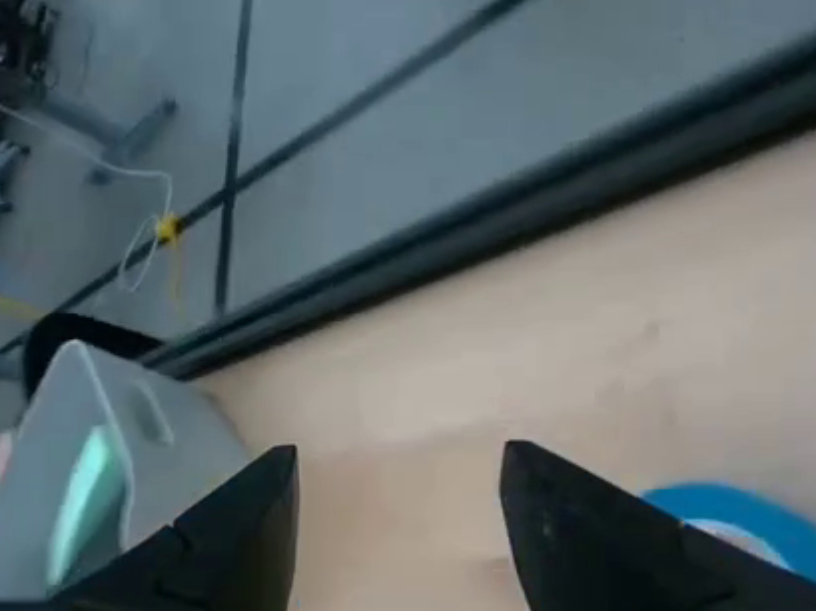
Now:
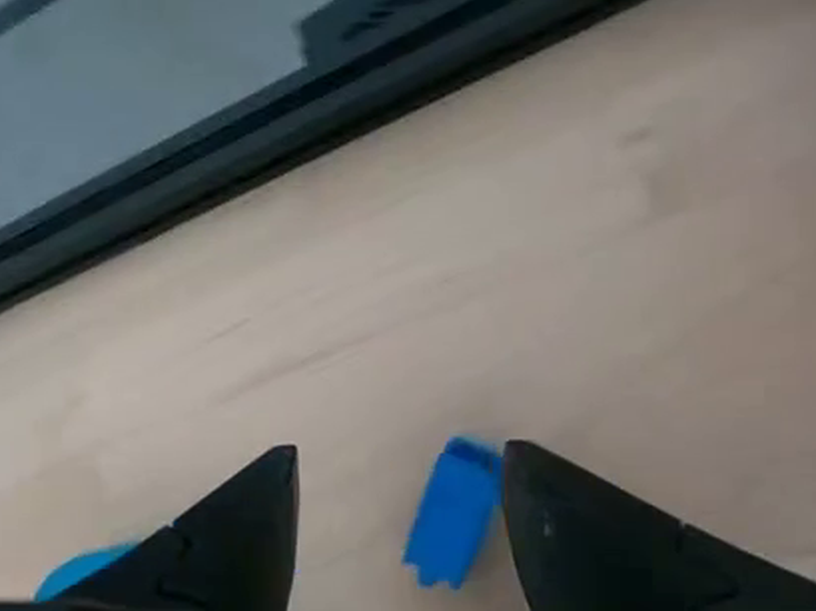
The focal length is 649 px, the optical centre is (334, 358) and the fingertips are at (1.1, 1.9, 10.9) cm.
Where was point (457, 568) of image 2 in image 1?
out of view
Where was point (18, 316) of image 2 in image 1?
[567, 246]
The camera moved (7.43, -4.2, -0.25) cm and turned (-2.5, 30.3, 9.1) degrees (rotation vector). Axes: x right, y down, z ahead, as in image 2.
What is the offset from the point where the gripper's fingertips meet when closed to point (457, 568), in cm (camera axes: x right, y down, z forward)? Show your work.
Match in image 1: out of view, so can't triangulate
Depth by eye ≈ 17.4 cm
Right of the camera = (x − centre x) × depth / focal length = (457 − 334) × 17.4 / 649 = 3.3 cm
Down from the camera = (y − centre y) × depth / focal length = (568 − 358) × 17.4 / 649 = 5.6 cm
Offset = (right, down, depth) − fingertips = (3.3, 5.6, 17.4) − (1.1, 1.9, 10.9) = (2.2, 3.7, 6.5) cm
Is that point where the fingertips would close? no
